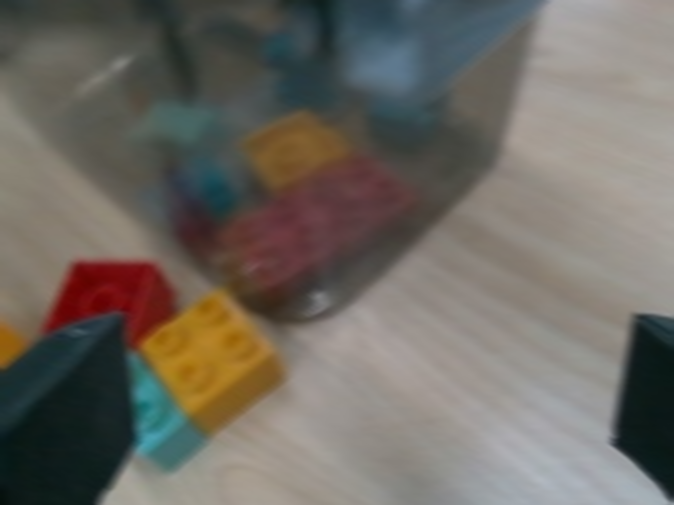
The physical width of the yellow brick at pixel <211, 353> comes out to 3.0 cm.
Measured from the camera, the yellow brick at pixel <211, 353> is 16.7 cm away.
